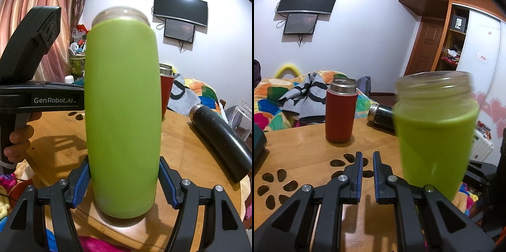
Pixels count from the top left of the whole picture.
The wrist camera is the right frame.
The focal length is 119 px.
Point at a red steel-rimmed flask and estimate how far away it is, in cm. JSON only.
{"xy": [341, 110], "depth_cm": 20.7}
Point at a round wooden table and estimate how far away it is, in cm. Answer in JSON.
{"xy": [307, 153], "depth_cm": 20.2}
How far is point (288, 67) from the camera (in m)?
1.165
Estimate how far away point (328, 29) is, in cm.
114.2
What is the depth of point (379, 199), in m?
0.063
